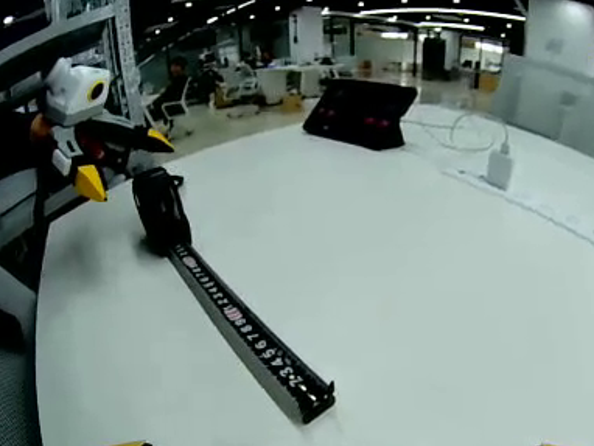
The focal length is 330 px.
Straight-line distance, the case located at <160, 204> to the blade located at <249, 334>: 188 mm.
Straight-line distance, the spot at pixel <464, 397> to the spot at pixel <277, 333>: 138 mm.
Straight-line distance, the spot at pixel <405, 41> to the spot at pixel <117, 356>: 6269 mm.
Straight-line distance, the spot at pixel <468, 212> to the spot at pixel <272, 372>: 305 mm.
